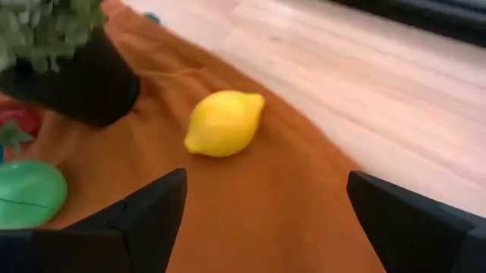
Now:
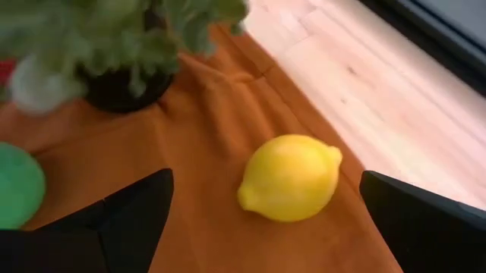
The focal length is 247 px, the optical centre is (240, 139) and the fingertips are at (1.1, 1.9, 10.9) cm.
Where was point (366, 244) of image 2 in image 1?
[294, 155]
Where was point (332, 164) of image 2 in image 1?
[251, 104]
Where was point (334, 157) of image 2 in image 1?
[253, 99]
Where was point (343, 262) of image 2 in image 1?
[279, 171]
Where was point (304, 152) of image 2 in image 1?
[227, 102]
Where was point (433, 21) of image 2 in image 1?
out of view
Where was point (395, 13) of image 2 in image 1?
out of view
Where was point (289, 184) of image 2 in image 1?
[219, 126]
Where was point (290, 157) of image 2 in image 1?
[215, 108]
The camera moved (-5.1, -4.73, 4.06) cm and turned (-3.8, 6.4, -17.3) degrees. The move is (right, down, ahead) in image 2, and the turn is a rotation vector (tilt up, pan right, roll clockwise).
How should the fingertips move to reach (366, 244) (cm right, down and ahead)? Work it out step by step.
Match in image 1: (294, 155)
Lens distortion: small
With the camera's turn undone = (294, 155) rotated by (3.8, -6.4, 17.3) degrees = (261, 150)
Shift in x = 261 - 366 = -105 px
Pixels from centre = 261 - 240 = 21 px
Depth = (focal length × move right - pixels from centre × move ahead) / shift = (247 × (-5.1) - 21 × 4.06) / (-105) = (-1259.7 - 85.26) / (-105) = -1344.96 / (-105) = 12.8 cm
Right of the camera ≈ 6.6 cm
Down from the camera ≈ 5.6 cm
Offset = (right, down, depth) - fingertips = (6.6, 5.6, 12.8) - (1.1, 1.9, 10.9) = (5.5, 3.7, 1.9) cm
Is that point where the fingertips would close? no
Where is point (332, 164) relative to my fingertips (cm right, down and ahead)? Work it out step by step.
Match in image 1: (251, 104)
Lens distortion: small
With the camera's turn undone = (251, 104) rotated by (3.8, -6.4, 17.3) degrees = (236, 88)
Shift in x = 236 - 332 = -96 px
Pixels from centre = 236 - 240 = -4 px
Depth = (focal length × move right - pixels from centre × move ahead) / shift = (247 × (-5.1) - (-4) × 4.06) / (-96) = (-1259.7 - (-16.24)) / (-96) = -1243.46 / (-96) = 13.0 cm
Right of the camera = (x - centre x) × depth / focal length = (332 - 240) × 13.0 / 247 = 4.8 cm
Down from the camera = (y - centre y) × depth / focal length = (164 - 139) × 13.0 / 247 = 1.3 cm
Offset = (right, down, depth) - fingertips = (4.8, 1.3, 13.0) - (1.1, 1.9, 10.9) = (3.7, -0.6, 2.1) cm
Is that point where the fingertips would close? no
